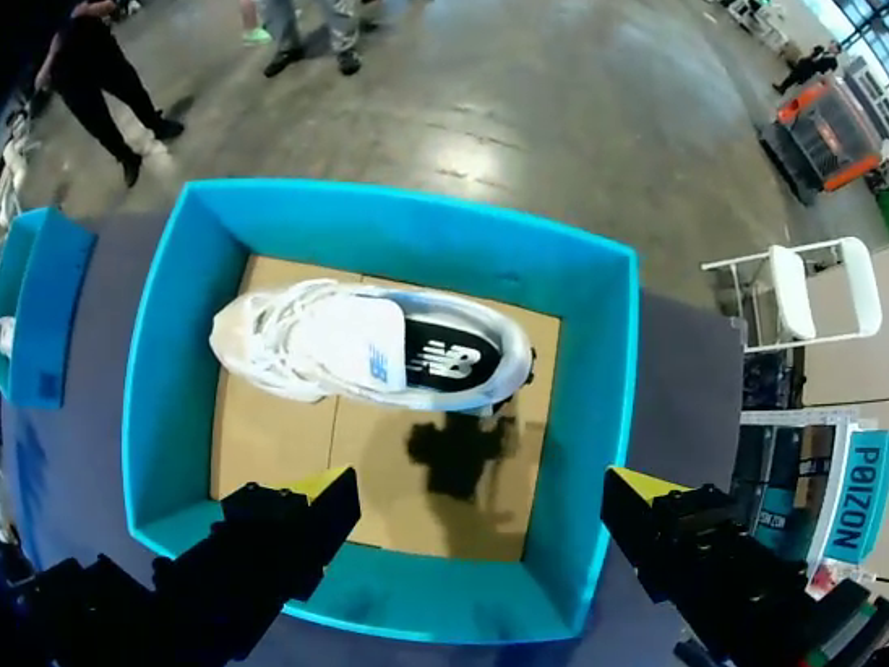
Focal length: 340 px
If image x increased to the left instead, would the x of the dark insole minus the x of the shoe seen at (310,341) be positive or negative?
negative

Would moving the shoe leftward in the camera view bring it horizontally closer to the dark insole?
no

